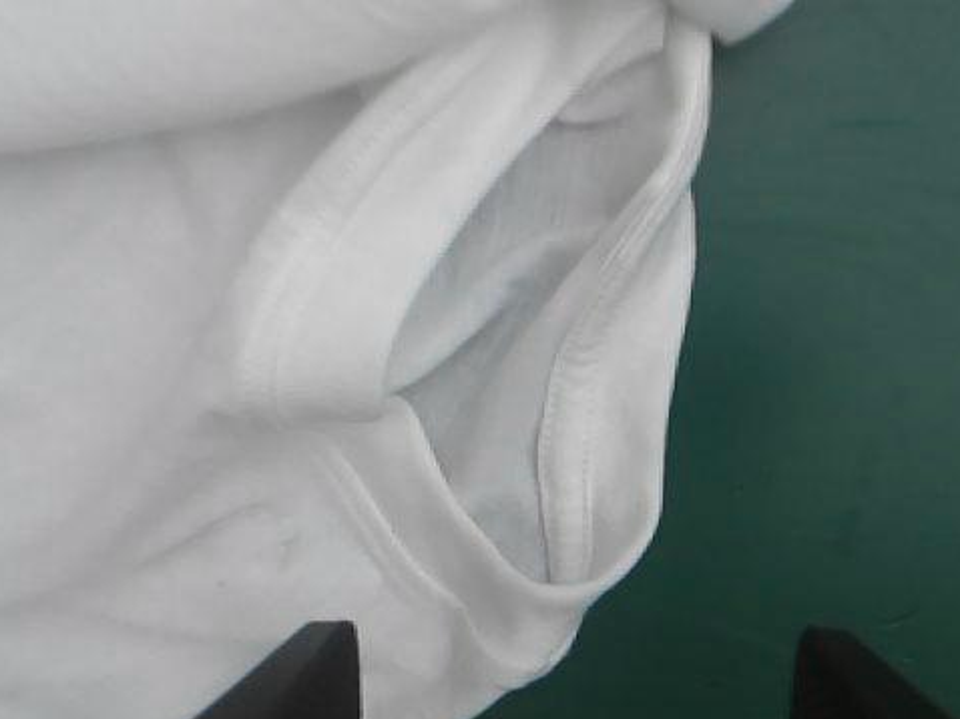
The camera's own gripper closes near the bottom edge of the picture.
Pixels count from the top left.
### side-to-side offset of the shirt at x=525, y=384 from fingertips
left by 0.009 metres

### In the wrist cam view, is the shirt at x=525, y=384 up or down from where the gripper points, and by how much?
up by 0.012 metres

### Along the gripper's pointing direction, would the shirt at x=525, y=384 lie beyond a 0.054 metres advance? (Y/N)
Y

